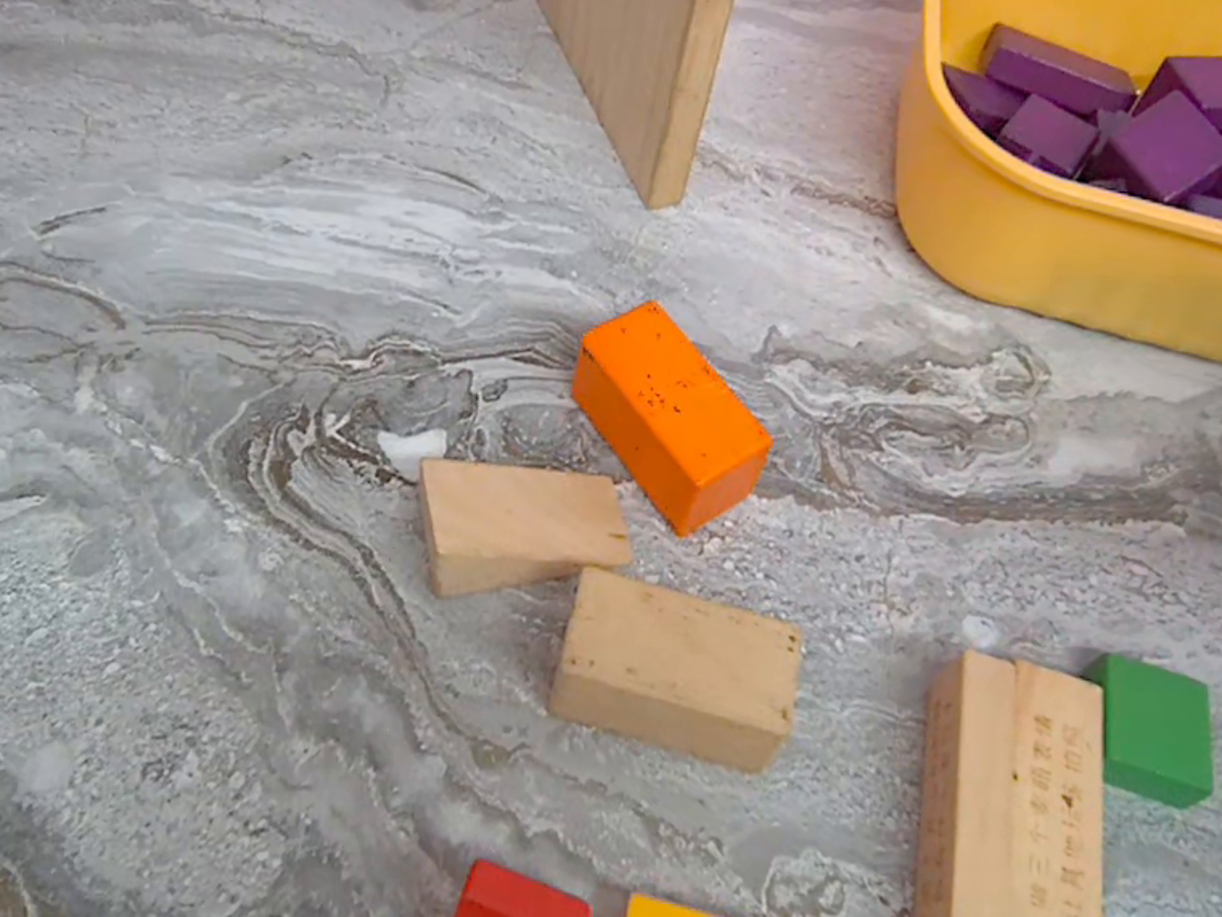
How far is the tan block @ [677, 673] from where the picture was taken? 27.3 centimeters from the camera.
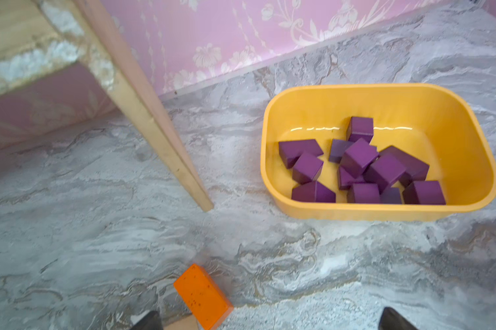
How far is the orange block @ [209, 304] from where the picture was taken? 22.2 centimeters from the camera.
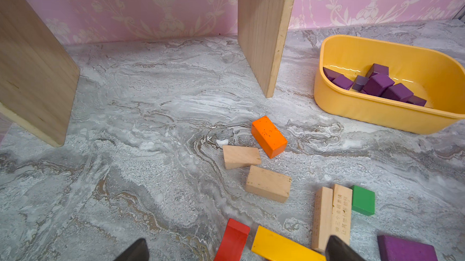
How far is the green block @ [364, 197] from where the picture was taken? 25.4 centimeters from the camera.
